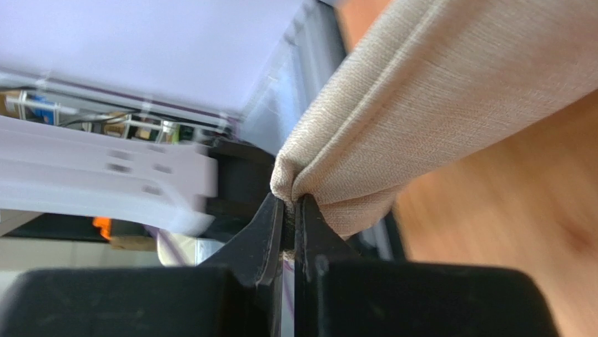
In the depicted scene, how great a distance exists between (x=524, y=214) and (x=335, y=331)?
0.237 meters

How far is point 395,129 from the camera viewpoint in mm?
143

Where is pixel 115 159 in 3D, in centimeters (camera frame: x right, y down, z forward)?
(-12.8, -0.6, 24.6)

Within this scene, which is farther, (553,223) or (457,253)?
(457,253)

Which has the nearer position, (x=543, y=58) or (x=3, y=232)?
(x=543, y=58)

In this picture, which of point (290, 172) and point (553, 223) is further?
point (553, 223)

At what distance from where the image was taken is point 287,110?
534 millimetres

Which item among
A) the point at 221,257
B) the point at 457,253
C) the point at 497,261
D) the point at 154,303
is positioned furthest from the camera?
the point at 457,253

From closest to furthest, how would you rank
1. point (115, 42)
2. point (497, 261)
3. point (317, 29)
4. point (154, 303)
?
point (154, 303), point (497, 261), point (317, 29), point (115, 42)

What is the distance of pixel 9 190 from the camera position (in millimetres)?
215

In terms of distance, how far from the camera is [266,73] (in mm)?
625

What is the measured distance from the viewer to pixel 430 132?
146 millimetres

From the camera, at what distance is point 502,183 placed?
0.240 meters

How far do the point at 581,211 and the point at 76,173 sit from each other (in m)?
0.303

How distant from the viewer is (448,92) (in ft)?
0.446

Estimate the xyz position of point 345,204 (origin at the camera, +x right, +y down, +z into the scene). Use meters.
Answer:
(0.021, 0.017, 0.165)

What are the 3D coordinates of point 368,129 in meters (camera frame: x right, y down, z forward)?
(0.027, -0.015, 0.142)

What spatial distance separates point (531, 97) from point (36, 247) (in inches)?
162.88

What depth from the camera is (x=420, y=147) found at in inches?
5.89

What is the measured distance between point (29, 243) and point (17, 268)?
24.7cm

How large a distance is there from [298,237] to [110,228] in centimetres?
359.3

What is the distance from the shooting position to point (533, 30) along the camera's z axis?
0.128 meters

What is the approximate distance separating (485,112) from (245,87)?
546mm
